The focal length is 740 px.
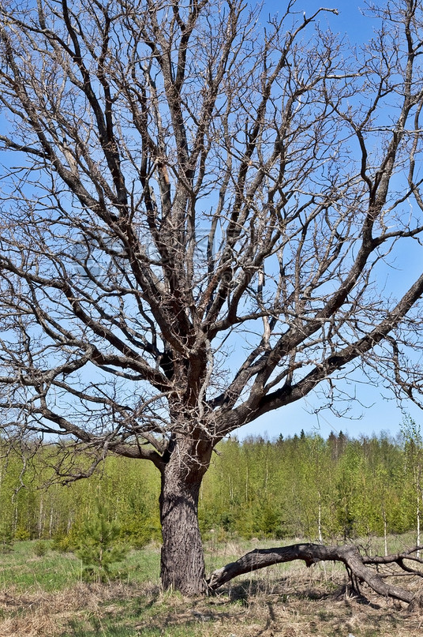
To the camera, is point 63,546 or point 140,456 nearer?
point 140,456

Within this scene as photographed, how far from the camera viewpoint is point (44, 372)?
1027cm

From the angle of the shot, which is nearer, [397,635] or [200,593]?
[397,635]

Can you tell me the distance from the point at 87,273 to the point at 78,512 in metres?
20.9

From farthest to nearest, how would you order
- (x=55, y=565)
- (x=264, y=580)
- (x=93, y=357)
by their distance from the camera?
(x=55, y=565), (x=264, y=580), (x=93, y=357)

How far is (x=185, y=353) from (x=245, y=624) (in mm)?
3500

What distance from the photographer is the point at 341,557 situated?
1150 cm

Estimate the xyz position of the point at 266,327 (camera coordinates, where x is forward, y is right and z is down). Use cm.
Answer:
(1166, 85, 14)

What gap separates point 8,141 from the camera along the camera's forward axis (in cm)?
1059

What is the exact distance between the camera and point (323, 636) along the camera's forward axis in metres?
8.93

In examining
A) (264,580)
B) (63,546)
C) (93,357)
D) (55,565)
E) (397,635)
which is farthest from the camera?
(63,546)

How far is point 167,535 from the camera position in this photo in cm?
1142

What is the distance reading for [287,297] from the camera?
10.9 meters

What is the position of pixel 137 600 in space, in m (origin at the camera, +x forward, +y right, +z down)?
(11.32, -1.11, 4.16)

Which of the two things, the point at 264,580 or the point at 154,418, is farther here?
the point at 264,580

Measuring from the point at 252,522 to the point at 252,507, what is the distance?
5.44 ft

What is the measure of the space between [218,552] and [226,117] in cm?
1212

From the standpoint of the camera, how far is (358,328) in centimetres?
1079

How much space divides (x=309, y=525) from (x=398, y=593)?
22.8 metres

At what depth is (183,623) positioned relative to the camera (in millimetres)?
9559

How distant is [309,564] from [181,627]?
11.2 ft

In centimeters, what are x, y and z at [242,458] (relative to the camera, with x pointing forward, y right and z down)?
(4037, 162, 738)

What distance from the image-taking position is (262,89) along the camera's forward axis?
11498 mm
